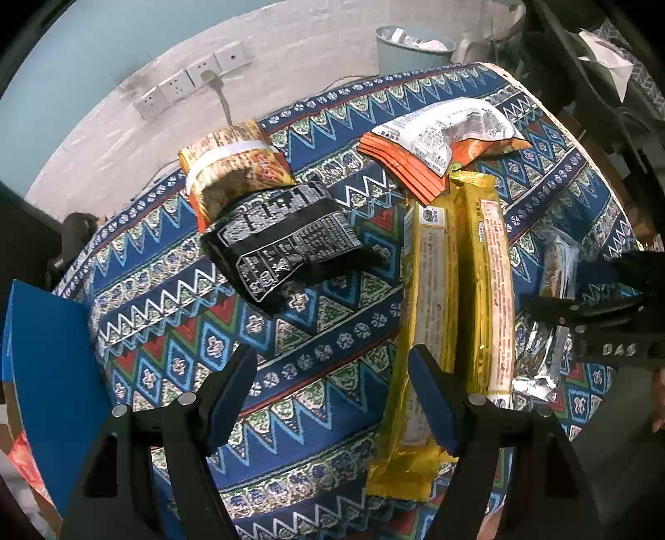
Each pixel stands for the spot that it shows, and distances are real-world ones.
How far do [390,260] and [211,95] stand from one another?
727 millimetres

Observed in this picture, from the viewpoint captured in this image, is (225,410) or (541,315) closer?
(225,410)

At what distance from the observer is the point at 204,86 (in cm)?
48.7

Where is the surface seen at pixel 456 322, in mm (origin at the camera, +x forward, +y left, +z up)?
(137, -74, -25)

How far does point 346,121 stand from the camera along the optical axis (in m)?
0.21

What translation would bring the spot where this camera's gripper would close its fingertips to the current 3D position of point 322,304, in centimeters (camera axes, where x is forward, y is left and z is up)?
(5.0, 0.6, 1.7)

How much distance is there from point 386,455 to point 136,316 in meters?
0.22

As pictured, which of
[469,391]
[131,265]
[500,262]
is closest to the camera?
[469,391]

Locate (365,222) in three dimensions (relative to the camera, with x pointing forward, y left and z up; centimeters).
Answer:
(19.7, -2.7, 4.5)

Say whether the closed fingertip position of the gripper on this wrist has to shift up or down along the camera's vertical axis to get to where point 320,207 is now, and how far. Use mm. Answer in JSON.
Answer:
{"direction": "up", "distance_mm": 85}

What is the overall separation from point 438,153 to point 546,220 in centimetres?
14.1

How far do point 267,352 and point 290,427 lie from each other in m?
0.06

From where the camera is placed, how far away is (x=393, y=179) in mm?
200

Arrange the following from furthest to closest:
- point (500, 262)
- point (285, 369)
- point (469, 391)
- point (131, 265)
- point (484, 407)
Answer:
point (131, 265), point (285, 369), point (500, 262), point (469, 391), point (484, 407)

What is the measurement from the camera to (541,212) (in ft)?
0.59

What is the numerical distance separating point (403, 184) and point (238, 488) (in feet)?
0.86

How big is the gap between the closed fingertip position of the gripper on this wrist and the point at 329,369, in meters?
0.04

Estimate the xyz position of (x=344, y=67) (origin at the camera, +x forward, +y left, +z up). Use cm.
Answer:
(63.1, -4.6, 71.2)

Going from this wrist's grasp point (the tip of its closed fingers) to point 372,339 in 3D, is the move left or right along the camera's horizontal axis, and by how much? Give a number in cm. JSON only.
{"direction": "right", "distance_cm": 2.9}

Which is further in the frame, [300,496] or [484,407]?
[300,496]

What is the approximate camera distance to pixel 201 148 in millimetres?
154

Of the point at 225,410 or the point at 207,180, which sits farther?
the point at 207,180

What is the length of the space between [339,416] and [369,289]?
9.2cm

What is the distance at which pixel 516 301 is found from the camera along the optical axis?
0.538 ft

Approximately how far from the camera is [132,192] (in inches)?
24.95

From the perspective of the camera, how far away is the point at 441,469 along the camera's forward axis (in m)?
0.12

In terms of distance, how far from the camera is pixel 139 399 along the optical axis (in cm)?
14.8
